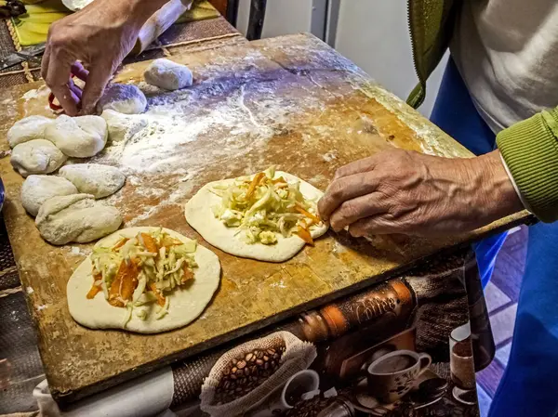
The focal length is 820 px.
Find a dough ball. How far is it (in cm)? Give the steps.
Location: (76, 219)
Endpoints: (35, 220), (121, 217)
Size in pixels = √((121 - 35)² + (220 - 217)²) = 86 px
Actual size ≈ 7.6 cm
Distance = focal length · actual size / size in pixels = 820 · 7.6 / 86 = 72.5 cm
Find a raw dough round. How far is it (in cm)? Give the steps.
Location: (178, 300)
Endpoints: (68, 304), (219, 281)
Size in pixels = √((219 - 68)² + (304 - 281)²) = 153 px
Actual size ≈ 12.5 cm
Distance = focal length · actual size / size in pixels = 820 · 12.5 / 153 = 67.0 cm
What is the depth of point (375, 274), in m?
0.713
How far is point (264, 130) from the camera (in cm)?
88.0
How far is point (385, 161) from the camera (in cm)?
71.6
